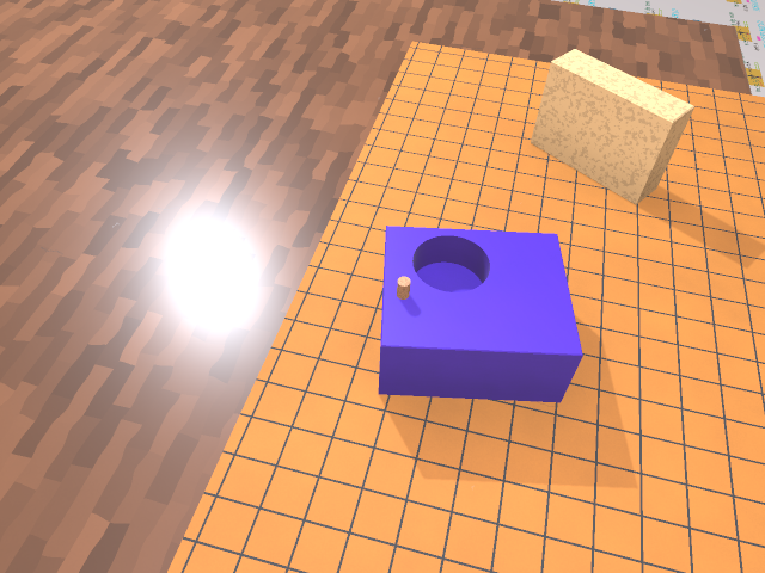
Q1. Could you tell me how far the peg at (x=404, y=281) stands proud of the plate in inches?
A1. 0.4

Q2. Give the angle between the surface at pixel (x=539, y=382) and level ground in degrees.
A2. 90

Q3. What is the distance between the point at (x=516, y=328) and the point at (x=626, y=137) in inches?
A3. 6.8

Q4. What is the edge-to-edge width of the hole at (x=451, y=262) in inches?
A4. 1.5

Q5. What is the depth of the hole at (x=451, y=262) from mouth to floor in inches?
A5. 0.8

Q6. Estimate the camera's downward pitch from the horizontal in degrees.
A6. 49

